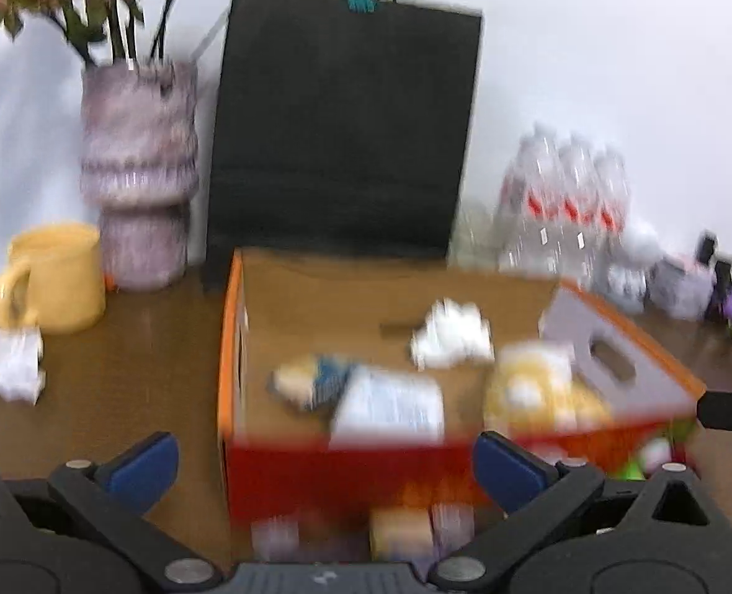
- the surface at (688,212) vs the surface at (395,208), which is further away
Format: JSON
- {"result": "surface at (688,212)"}
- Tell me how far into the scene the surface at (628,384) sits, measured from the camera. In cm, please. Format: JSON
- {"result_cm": 34.9}
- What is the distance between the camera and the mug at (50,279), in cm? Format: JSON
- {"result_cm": 33.3}
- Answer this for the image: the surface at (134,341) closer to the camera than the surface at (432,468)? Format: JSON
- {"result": false}
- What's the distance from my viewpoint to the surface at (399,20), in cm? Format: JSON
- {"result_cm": 39.9}
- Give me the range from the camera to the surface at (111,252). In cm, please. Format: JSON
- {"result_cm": 43.9}
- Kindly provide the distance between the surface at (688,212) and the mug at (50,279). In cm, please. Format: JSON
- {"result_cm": 91.9}
